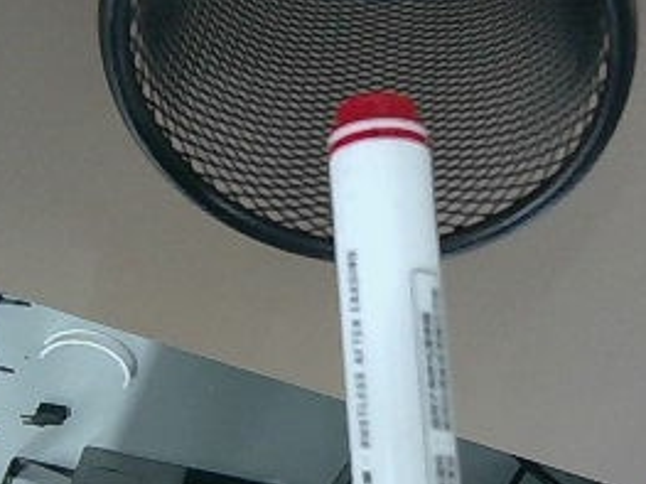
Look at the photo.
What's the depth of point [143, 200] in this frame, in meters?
~0.348 m

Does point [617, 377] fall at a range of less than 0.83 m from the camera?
yes

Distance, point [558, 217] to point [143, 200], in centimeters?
~12.6 cm

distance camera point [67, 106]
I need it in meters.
~0.329 m

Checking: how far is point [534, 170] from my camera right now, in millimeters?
~219 mm

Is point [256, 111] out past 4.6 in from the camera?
yes

